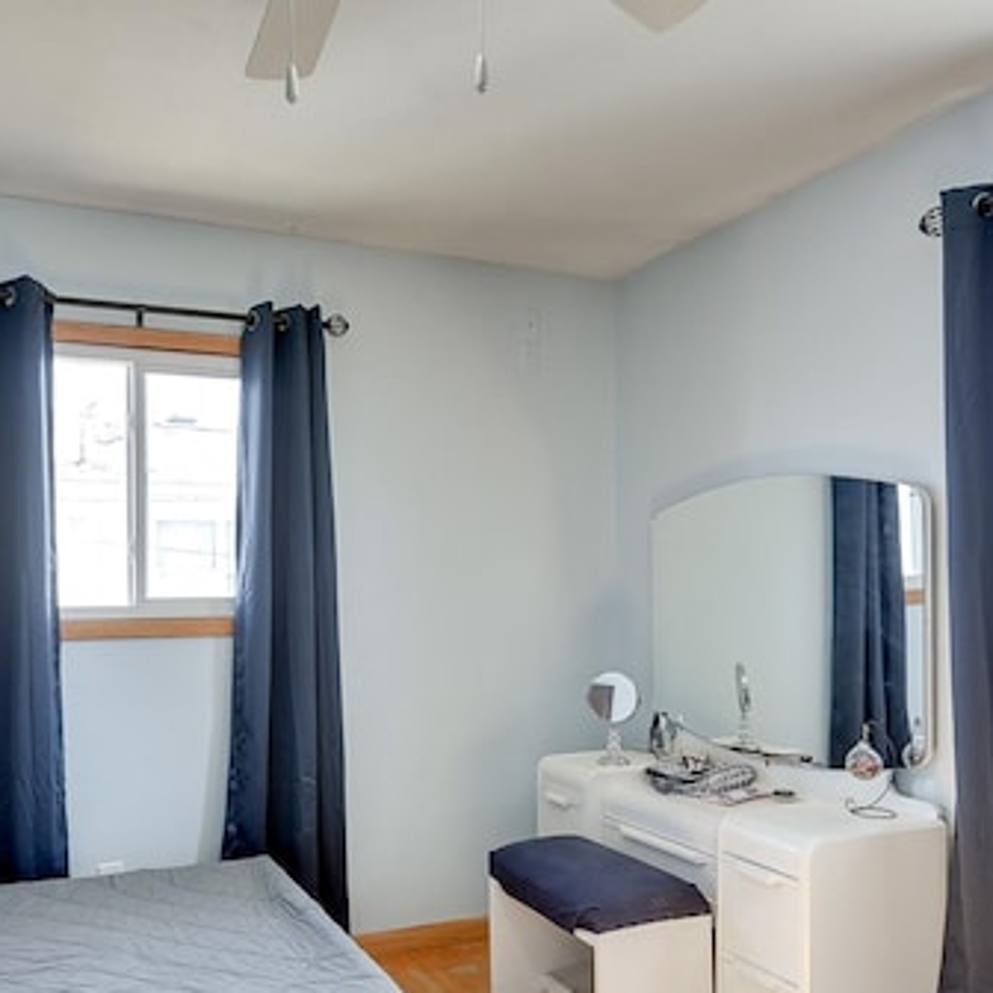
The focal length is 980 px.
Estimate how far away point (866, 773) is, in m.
2.477
